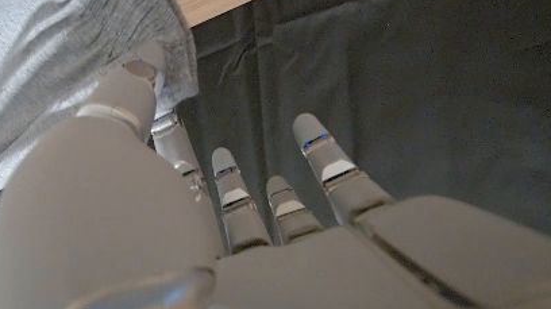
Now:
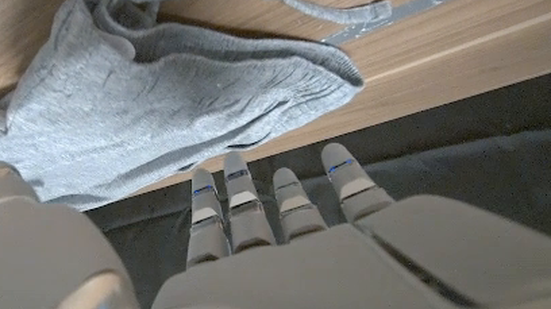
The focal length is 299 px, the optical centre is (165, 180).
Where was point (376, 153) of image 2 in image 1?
out of view
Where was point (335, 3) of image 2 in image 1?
out of view
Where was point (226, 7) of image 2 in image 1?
out of view
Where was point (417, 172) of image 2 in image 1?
out of view
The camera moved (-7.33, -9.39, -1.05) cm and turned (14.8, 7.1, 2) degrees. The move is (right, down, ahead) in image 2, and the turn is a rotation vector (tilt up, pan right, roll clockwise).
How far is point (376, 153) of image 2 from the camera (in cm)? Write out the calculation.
In image 1: out of view, so can't triangulate
Depth ≈ 41.6 cm
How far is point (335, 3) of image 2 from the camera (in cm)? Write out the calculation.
In image 1: out of view, so can't triangulate
Depth ≈ 18.7 cm
